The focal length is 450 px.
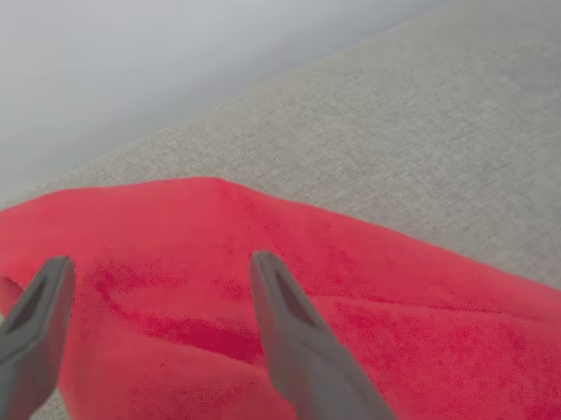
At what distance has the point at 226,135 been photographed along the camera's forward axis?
274mm

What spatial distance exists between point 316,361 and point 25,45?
316 millimetres

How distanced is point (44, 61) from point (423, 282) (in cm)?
29.1

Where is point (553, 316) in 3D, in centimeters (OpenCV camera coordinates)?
(11.4, 4.6, 21.0)

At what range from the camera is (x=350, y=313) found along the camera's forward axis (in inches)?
7.74

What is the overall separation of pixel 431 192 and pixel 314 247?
0.246ft

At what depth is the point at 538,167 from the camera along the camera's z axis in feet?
0.870

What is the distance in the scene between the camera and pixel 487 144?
275 millimetres

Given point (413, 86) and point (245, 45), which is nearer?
point (413, 86)

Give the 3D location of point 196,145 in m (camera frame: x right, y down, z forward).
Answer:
(-0.051, -0.039, 0.267)

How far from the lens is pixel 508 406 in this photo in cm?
18.9

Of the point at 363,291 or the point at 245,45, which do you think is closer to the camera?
the point at 363,291

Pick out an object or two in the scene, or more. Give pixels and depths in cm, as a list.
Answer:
- red cloth [420,371]: 19.1 cm

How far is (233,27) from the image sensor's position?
394 mm

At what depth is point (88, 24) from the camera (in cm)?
31.1

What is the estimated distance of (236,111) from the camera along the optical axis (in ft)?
0.945

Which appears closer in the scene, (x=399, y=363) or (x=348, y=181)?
(x=399, y=363)

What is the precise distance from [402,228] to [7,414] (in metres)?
0.206
